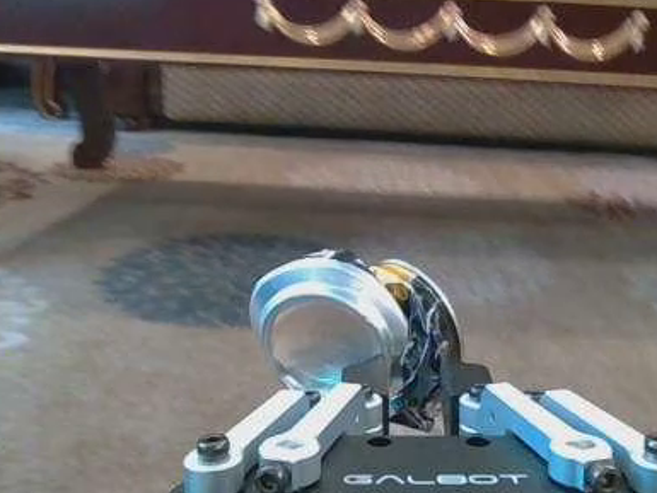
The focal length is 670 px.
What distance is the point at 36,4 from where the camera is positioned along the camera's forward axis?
0.801 meters

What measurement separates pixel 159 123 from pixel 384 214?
1.023 metres

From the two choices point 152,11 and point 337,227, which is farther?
point 337,227

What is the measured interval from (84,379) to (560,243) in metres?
0.818

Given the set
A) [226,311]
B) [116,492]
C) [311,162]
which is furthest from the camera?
[311,162]

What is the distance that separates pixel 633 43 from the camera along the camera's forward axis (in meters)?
0.753

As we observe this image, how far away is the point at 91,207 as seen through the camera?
1.302 metres

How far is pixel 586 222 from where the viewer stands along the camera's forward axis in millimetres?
1288

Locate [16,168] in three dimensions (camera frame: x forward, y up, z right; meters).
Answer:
(1.583, 0.182, -0.715)

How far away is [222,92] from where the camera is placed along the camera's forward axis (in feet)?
6.556

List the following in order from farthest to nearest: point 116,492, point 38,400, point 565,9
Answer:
point 565,9 > point 38,400 > point 116,492

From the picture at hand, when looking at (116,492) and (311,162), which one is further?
(311,162)

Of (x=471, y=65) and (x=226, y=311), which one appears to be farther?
(x=226, y=311)

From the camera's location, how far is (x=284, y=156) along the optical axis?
1790 millimetres

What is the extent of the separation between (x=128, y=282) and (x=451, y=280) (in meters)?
0.461

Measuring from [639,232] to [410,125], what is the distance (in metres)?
0.885

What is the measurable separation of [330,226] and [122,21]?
550mm

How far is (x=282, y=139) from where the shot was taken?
2028 mm

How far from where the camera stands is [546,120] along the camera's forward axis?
1.923 meters

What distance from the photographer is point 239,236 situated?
115.7cm

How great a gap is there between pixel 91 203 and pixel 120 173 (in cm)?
25.3

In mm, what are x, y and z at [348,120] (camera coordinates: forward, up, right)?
(1991, 379, 63)

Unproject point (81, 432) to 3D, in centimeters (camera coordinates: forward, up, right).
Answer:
(62.3, -16.7, -22.1)
